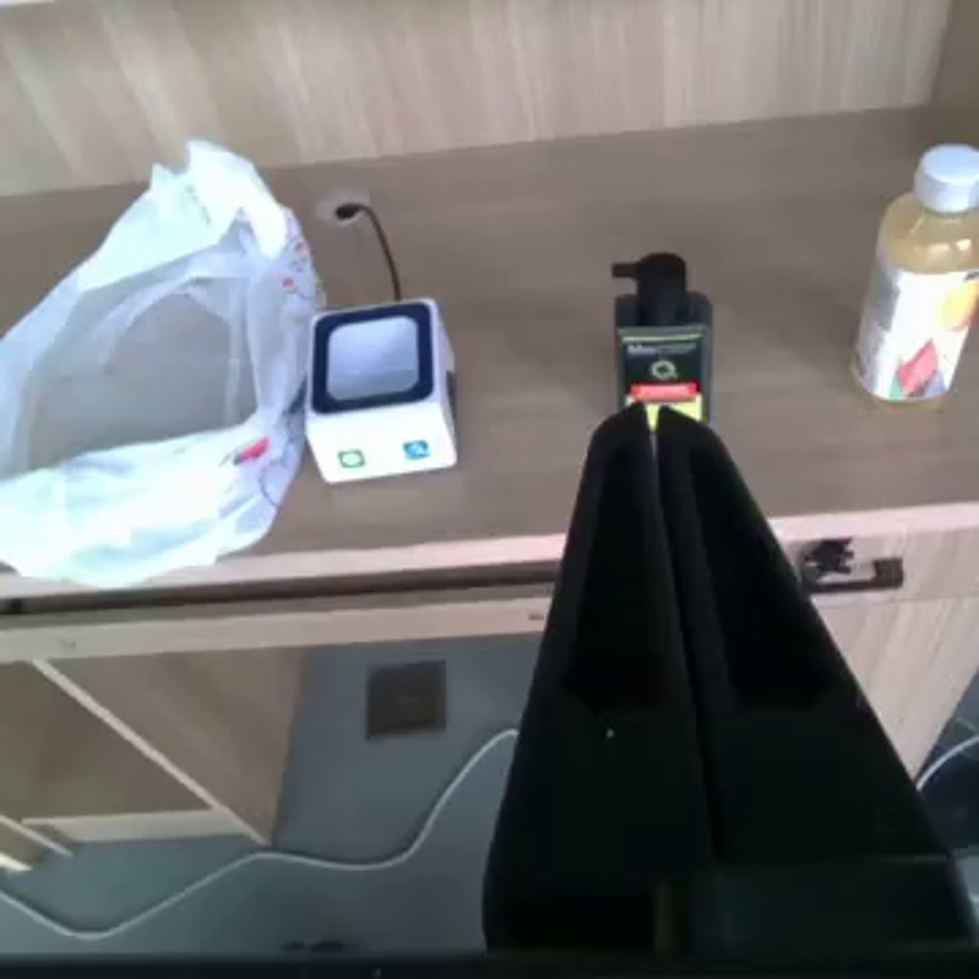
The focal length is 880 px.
Input: Give your best guess for how wide the bag at (72, 406) is.
1. 144 mm 2. 98 mm 3. 309 mm 4. 211 mm
Output: 3
Input: Distance from camera: which is greater, the bottle at (936, 229) or the bag at (72, 406)?
1. the bag 2. the bottle
Output: 1
Input: What distance separates the bottle at (936, 229) from the bag at (72, 406)?
1. 600 mm 2. 364 mm
Output: 1
